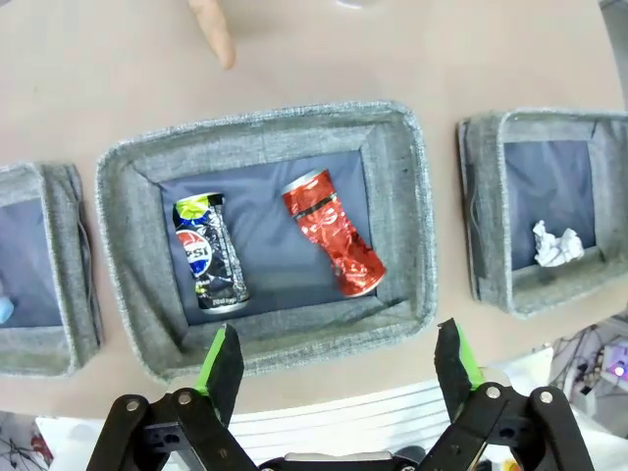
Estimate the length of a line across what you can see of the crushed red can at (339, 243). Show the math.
Physical size: about 12.3 cm
Edges: (300, 177), (367, 291)
Size in pixels = sqrt((367 - 300)^2 + (291 - 177)^2) = 132 px
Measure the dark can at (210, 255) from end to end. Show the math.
Physical size: about 11.0 cm
Edges: (195, 195), (225, 312)
Size in pixels = sqrt((225 - 195)^2 + (312 - 195)^2) = 121 px
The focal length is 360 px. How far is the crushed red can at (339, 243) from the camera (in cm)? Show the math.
Distance from the camera = focal length * physical size / size in pixels = 360 * 12.3 / 132 = 33.5 cm
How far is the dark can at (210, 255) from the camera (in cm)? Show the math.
Distance from the camera = focal length * physical size / size in pixels = 360 * 11.0 / 121 = 32.7 cm
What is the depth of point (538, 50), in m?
0.38
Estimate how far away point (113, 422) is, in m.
0.09
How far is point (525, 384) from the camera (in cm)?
54.0
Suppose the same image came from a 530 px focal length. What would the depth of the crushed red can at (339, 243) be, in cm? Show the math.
Distance from the camera = focal length * physical size / size in pixels = 530 * 12.3 / 132 = 49.4 cm
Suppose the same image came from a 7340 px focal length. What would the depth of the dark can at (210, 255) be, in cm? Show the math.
Distance from the camera = focal length * physical size / size in pixels = 7340 * 11.0 / 121 = 667.3 cm
